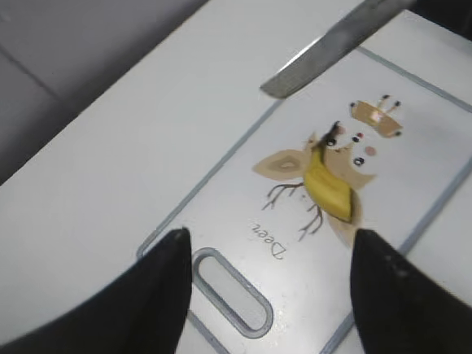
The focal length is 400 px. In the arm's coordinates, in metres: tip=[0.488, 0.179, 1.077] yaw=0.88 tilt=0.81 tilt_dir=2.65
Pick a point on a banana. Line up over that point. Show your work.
Banana: at (329, 191)
Going straight down, the gripper lands at: (328, 314)
Error right in the picture ≈ 0.010 m
Error up in the picture ≈ 0.111 m
Picture right, in the arm's axes = (cos(yaw), sin(yaw)) = (cos(0.88), sin(0.88)) = (0.637, 0.771)
Picture up, in the arm's axes = (-sin(yaw), cos(yaw)) = (-0.771, 0.637)
Move = error right × picture right + error up × picture up = 0.010 × (0.637, 0.771) + 0.111 × (-0.771, 0.637) = (-0.079, 0.078) m
Target = tip + move = (0.488, 0.179) + (-0.079, 0.078) = (0.409, 0.257) m
Distance to move = √((-0.079)² + 0.078²) = 0.111 m
Already lined up (within 0.02 m)? 0.111 ≥ 0.02, so no
